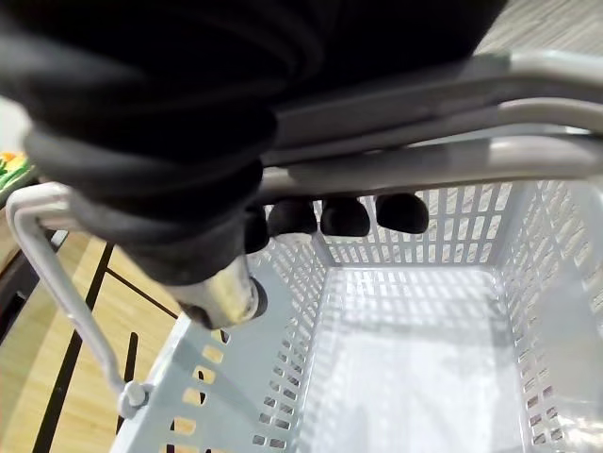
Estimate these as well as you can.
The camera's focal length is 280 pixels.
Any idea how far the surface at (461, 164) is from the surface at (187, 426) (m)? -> 0.205
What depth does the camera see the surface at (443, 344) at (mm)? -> 303
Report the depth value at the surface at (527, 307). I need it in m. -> 0.250
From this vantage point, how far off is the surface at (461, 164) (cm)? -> 6.7
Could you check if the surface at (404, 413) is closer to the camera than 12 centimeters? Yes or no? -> No
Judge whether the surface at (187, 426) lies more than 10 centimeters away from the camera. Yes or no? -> Yes
